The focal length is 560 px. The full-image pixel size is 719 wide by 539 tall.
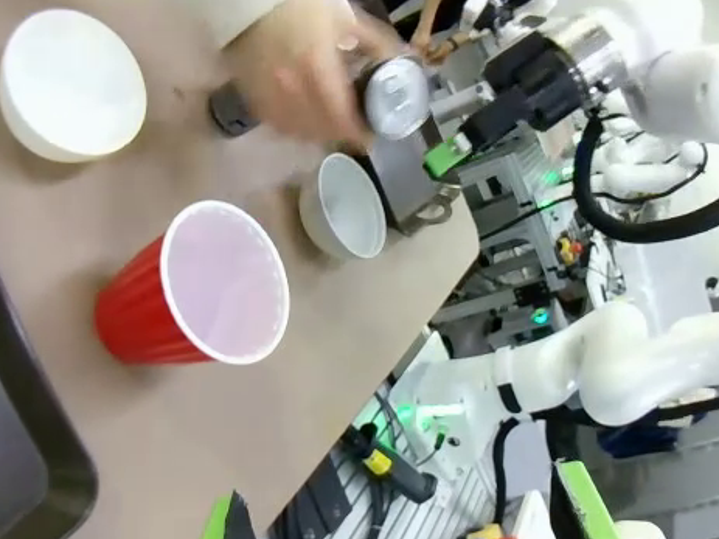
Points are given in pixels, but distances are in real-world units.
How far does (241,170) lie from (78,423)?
0.304 meters

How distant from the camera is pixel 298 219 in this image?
1.980ft

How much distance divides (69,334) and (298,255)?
0.284 meters

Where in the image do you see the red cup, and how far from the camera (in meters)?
[196, 302], 0.365 meters

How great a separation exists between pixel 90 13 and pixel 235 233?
26.5 cm

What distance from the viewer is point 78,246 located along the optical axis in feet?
1.219

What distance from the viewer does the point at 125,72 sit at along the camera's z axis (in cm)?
37.9

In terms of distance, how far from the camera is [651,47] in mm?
468

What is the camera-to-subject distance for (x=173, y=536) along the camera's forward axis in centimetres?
37.1

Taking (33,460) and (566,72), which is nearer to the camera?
(33,460)

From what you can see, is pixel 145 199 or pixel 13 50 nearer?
pixel 13 50

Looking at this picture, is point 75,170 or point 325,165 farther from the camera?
point 325,165

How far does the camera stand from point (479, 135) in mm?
487

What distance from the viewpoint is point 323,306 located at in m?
0.610

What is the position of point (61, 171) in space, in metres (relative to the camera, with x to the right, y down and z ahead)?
(-0.218, -0.072, 0.370)

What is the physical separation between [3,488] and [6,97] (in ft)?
0.771

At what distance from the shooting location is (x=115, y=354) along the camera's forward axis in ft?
1.208

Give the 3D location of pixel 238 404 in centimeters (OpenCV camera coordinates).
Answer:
(-10.5, 11.7, 47.2)
